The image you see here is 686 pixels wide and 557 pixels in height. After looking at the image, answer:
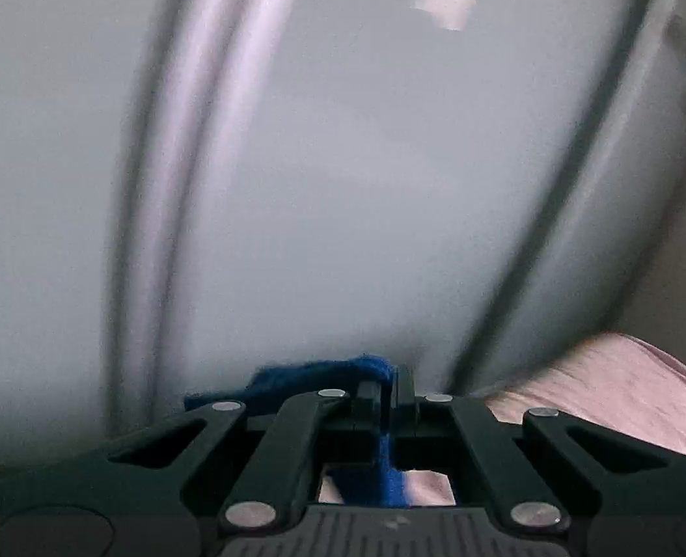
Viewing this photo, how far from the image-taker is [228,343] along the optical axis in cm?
63.5

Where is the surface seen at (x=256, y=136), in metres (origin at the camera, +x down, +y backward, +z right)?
(-0.147, -0.485, -0.092)

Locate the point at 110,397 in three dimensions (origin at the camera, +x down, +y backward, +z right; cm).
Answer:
(15.2, -55.2, -29.8)

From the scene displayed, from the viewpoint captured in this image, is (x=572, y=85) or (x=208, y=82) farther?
(x=572, y=85)

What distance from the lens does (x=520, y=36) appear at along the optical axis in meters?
0.596

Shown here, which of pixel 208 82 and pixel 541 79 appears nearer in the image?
pixel 208 82

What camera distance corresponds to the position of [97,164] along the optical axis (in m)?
0.401

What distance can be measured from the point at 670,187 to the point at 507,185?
856 millimetres

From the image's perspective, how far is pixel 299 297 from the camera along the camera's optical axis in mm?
664

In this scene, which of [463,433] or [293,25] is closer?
[463,433]

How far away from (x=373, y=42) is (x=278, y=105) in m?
0.128

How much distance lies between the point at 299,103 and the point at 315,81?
2.9cm

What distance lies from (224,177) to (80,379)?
29.8 cm

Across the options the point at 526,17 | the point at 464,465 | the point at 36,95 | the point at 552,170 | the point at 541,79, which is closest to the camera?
the point at 464,465

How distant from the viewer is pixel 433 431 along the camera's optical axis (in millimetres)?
96

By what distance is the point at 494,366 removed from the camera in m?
1.111

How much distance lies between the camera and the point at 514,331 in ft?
3.496

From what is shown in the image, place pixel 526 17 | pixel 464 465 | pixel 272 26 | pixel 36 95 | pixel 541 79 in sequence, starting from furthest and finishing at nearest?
1. pixel 541 79
2. pixel 526 17
3. pixel 272 26
4. pixel 36 95
5. pixel 464 465

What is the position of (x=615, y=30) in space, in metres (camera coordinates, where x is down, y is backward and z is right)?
(-0.455, -0.697, 0.488)

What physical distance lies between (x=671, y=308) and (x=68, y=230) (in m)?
1.712

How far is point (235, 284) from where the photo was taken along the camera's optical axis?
588 mm

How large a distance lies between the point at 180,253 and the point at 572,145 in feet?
2.385

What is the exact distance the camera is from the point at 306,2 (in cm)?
42.1
